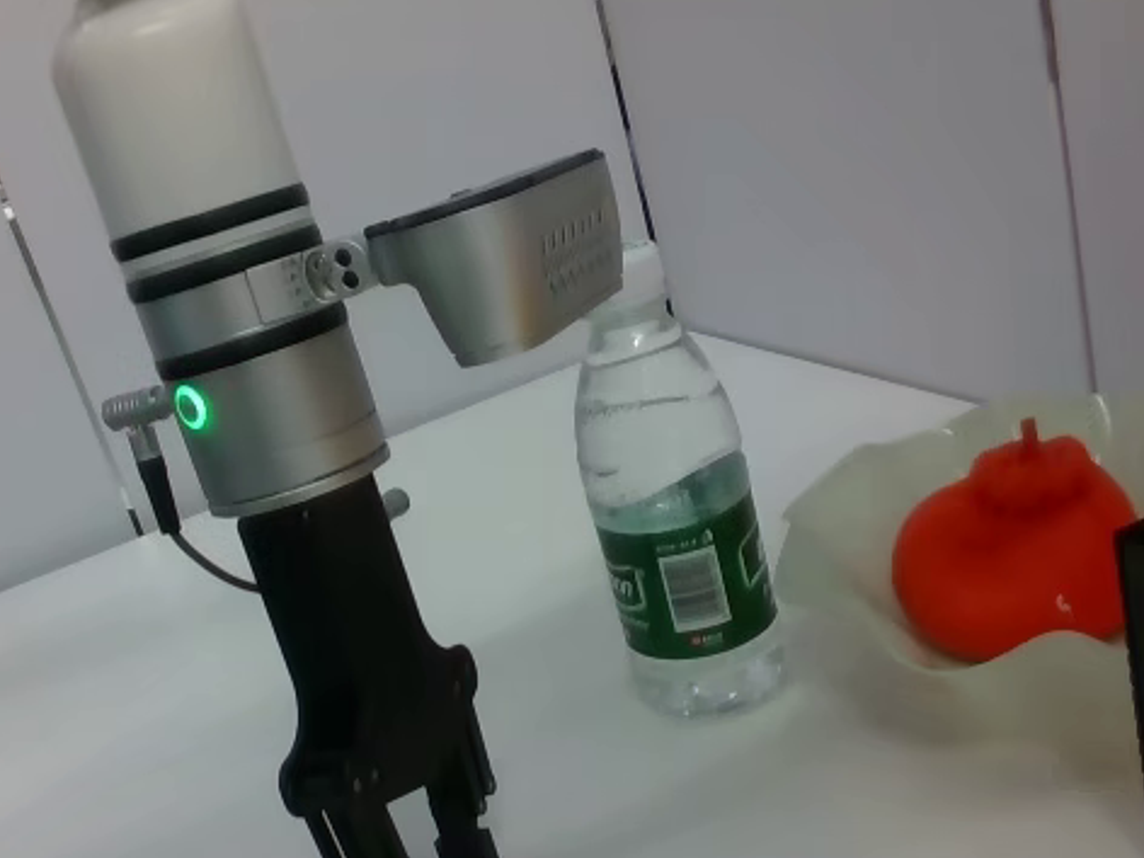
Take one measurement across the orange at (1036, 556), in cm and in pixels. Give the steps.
Real span: about 8.7 cm
Edges: (928, 645), (1121, 487)
Apparent span = sqrt((1121 - 928)^2 + (645 - 487)^2) = 249 px
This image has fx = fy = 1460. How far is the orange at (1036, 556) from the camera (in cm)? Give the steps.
Depth = focal length * real span / apparent span = 1460 * 8.7 / 249 = 51.0 cm
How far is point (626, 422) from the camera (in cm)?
52.3
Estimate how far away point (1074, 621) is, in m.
0.515
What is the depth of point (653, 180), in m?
1.002
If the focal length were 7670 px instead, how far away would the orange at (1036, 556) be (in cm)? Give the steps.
Depth = focal length * real span / apparent span = 7670 * 8.7 / 249 = 268.0 cm
